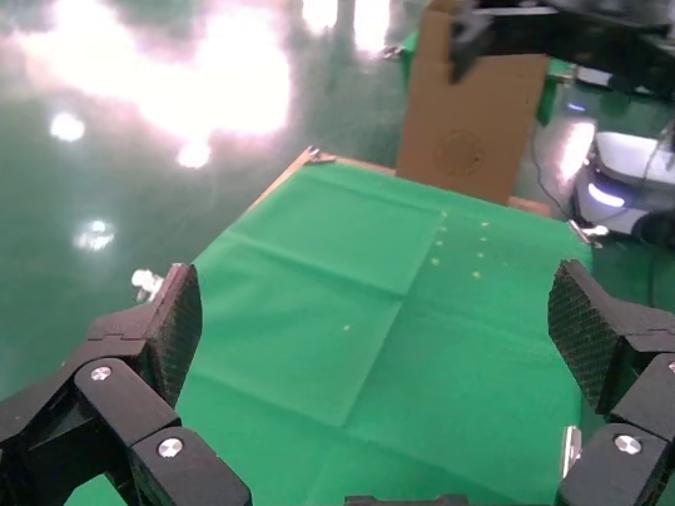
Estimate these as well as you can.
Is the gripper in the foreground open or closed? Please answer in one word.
Open

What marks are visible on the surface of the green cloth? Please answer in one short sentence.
The cloth has crease lines and several small pale spots.

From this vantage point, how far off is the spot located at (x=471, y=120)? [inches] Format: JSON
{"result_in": 67.7}

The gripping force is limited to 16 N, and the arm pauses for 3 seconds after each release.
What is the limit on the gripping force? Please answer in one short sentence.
The gripping force is limited to 16 N.

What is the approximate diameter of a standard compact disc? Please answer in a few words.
About 12 centimetres

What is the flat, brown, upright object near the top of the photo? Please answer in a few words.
A piece of cardboard

